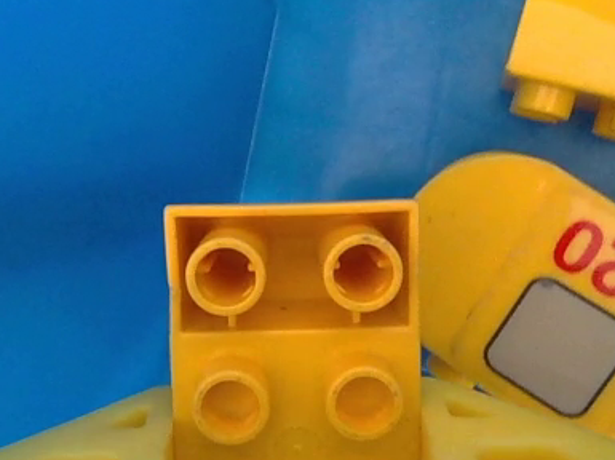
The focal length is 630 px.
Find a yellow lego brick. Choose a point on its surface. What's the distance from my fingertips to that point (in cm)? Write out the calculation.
Where the fingertips would meet: at (296, 414), depth ≈ 9.3 cm
Yellow lego brick: at (296, 296), depth ≈ 8.0 cm
Forward = object depth - fingertip depth = 8.0 - 9.3 = -1.3 cm
Right of the fingertips ≈ 0.0 cm
Down from the fingertips ≈ -2.0 cm
Straight-line distance = sqrt(forward^2 + right^2 + down^2) = sqrt((-1.3)^2 + 0.0^2 + (-2.0)^2) = 2.4 cm
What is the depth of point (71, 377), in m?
0.106
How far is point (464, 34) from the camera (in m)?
0.135
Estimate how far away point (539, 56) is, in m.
0.100
